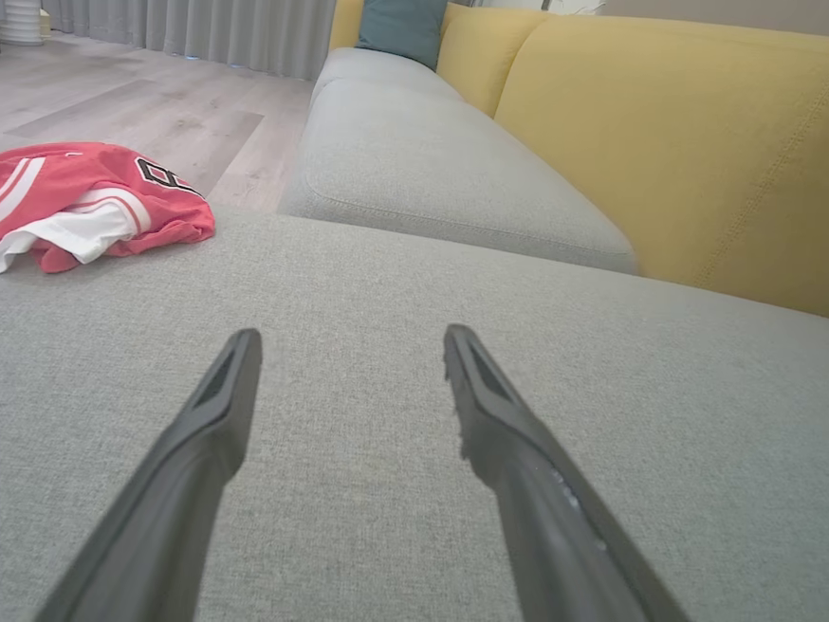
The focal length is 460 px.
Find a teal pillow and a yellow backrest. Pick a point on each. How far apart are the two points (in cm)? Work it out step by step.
Teal pillow: at (402, 2), depth ≈ 247.7 cm
Yellow backrest: at (756, 141), depth ≈ 60.1 cm
Difference across the image ≈ 143.2 cm
Depth difference = 247.7 - 60.1 = 187.6 cm
Straight-line distance = √(difference across the image² + depth difference²) = √(143.2² + 187.6²) = 236.0 cm
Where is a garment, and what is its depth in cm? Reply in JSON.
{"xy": [73, 203], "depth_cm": 36.4}
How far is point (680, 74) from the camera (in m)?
0.762
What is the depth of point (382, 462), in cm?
23.6
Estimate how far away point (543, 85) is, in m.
1.250
